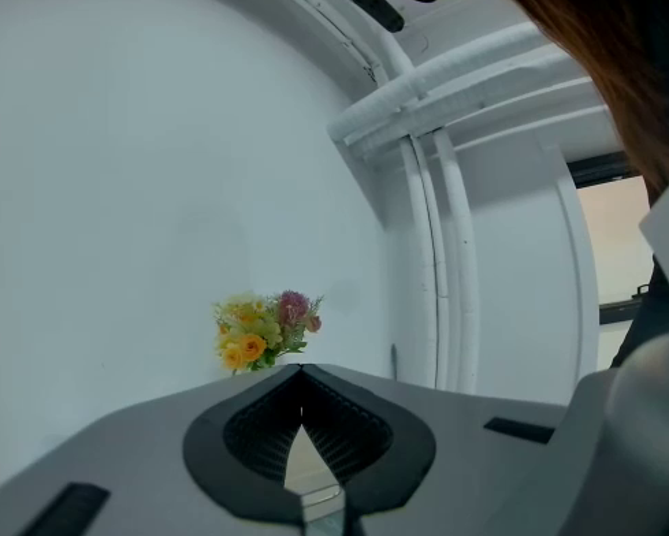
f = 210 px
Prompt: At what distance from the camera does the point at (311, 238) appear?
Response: about 32.3 inches

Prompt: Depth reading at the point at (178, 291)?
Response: about 16.5 inches

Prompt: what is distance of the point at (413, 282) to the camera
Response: about 50.1 inches

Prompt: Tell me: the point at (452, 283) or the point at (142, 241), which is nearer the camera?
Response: the point at (142, 241)

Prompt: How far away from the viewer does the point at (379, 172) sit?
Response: about 57.5 inches

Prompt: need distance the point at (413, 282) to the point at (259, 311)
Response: about 44.0 inches

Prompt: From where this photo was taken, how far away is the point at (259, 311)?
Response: about 13.6 inches

